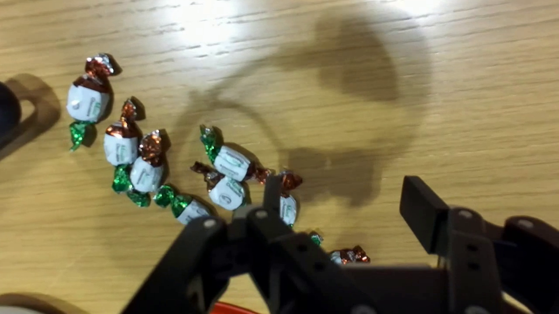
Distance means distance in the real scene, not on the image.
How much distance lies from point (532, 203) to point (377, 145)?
4.74 inches

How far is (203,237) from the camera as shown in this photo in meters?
0.106

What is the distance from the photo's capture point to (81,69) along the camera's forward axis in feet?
0.671

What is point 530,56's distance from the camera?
193mm

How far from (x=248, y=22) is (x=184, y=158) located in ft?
0.328

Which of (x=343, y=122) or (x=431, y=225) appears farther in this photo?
(x=343, y=122)

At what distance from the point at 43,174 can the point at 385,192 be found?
0.247m

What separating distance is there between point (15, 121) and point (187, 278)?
0.173 meters

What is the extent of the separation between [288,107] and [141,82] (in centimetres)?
9.6

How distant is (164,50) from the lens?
19.8cm

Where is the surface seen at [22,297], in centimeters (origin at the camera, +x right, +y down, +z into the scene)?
(-22.2, 11.9, 27.4)

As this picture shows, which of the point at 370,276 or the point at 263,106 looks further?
the point at 263,106

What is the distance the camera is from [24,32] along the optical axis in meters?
0.198

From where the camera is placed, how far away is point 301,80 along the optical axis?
0.202 meters

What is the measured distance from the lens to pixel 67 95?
0.211 metres

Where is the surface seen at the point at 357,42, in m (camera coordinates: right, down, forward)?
(0.045, -0.070, 0.193)

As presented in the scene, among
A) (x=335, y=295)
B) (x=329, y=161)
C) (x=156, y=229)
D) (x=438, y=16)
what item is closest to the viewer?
(x=335, y=295)

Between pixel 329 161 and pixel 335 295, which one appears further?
pixel 329 161

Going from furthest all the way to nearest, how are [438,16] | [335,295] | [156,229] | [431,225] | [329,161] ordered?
[156,229], [329,161], [438,16], [431,225], [335,295]

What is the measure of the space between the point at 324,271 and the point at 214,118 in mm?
151

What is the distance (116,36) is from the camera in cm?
19.7

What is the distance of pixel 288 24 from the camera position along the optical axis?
191mm

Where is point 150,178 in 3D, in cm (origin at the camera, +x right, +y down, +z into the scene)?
(-8.9, 1.3, 21.7)
